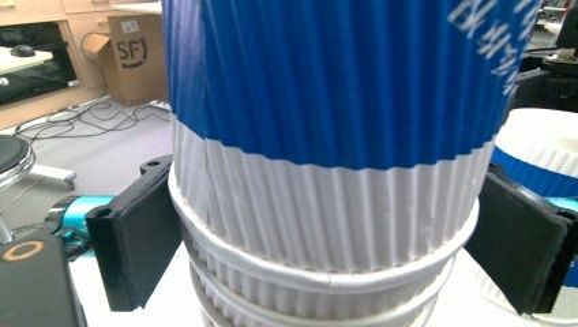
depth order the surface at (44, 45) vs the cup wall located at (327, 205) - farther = The surface at (44, 45).
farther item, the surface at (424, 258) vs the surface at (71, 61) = The surface at (71, 61).
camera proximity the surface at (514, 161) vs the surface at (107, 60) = The surface at (514, 161).
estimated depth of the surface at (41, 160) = 166.7 centimeters.
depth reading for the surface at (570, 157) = 12.7 centimeters.
